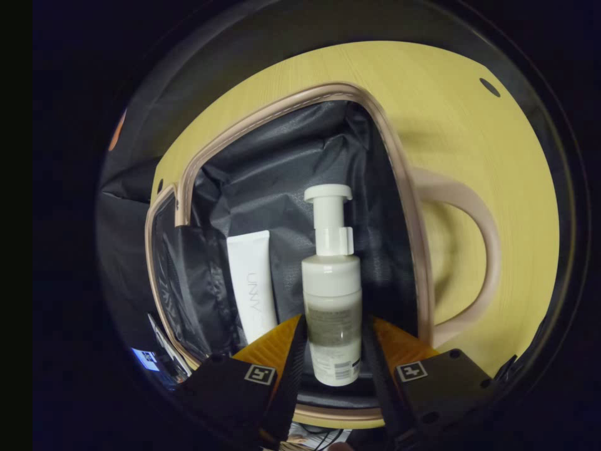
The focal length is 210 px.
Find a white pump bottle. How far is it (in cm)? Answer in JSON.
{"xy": [332, 294], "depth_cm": 10.9}
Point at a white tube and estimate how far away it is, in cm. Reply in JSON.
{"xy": [251, 291], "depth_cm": 20.5}
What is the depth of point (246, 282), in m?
0.207
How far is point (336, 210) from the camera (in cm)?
11.4
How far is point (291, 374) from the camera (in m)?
0.070
